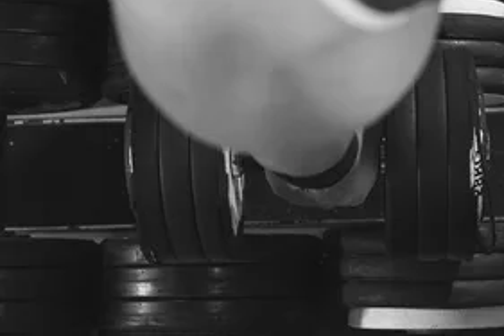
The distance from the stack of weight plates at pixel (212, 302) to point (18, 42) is 0.31 m.
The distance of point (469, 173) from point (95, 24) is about 0.44 m.
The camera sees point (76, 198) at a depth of 1.86 m.
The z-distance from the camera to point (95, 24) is 1.61 m.
